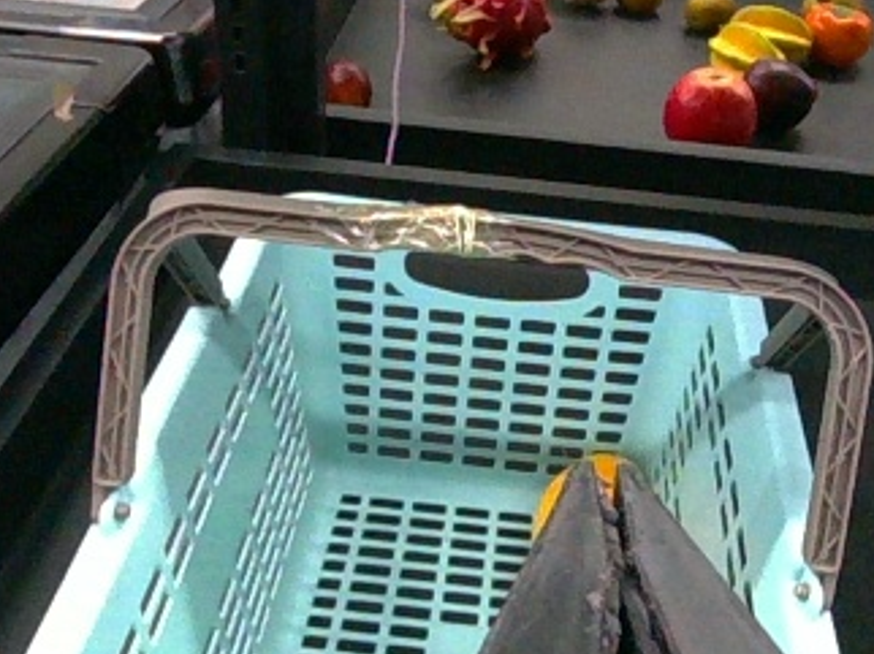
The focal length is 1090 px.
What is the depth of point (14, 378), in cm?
68.3
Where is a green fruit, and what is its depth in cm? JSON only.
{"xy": [709, 6], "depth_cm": 143.0}
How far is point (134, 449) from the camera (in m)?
0.42
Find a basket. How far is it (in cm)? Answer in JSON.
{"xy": [340, 446], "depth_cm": 70.7}
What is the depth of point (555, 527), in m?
0.09
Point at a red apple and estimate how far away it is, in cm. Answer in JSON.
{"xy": [709, 107], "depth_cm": 112.6}
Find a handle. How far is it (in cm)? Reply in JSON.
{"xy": [183, 215], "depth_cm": 40.8}
